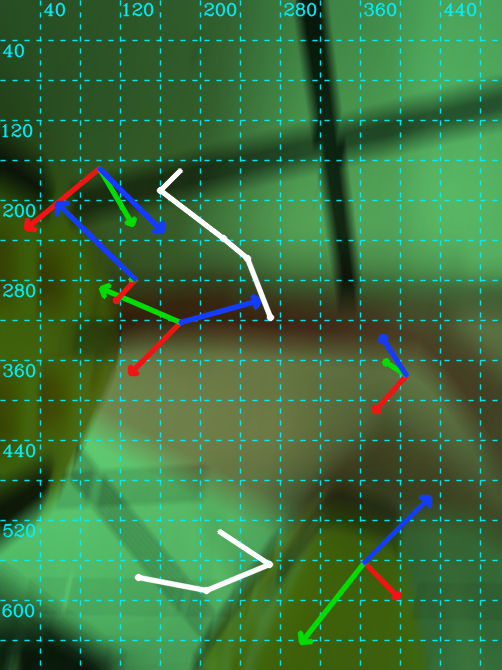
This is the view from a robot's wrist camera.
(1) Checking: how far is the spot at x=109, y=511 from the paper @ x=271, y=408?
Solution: 9.4 cm
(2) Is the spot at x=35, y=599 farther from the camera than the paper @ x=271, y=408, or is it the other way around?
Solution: The spot at x=35, y=599
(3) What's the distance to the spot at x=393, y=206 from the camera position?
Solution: 7.9 cm
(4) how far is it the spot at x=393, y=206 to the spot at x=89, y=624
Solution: 29.9 cm
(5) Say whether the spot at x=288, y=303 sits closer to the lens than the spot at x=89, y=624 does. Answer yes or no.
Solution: Yes
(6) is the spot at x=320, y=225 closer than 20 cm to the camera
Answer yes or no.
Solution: Yes
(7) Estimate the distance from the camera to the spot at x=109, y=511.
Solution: 16.4 cm
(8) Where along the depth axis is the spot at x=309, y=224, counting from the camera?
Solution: 8.3 cm
